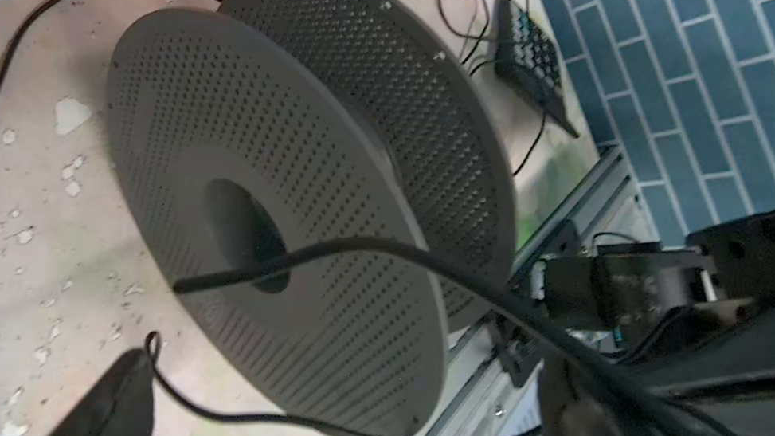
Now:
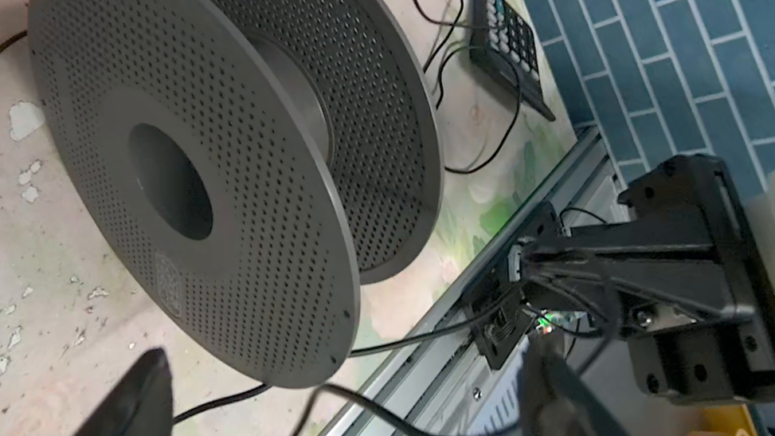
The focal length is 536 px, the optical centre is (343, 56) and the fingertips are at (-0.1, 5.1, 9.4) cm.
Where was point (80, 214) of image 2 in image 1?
[120, 212]
